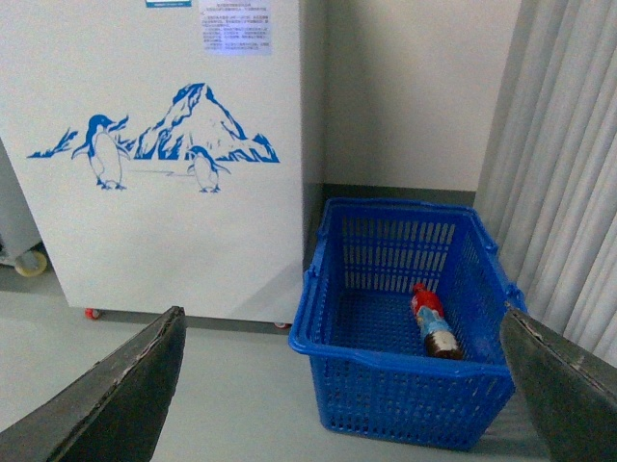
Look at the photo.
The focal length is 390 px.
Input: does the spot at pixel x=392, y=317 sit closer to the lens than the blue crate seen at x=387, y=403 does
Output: nope
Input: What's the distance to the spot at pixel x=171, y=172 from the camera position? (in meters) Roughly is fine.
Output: 0.63m
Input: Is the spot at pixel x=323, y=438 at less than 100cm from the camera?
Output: yep
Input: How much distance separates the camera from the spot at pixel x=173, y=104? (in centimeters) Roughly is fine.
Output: 57cm
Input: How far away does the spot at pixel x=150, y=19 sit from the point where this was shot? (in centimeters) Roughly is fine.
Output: 52cm
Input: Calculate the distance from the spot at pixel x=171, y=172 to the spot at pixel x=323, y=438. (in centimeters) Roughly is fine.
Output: 52cm
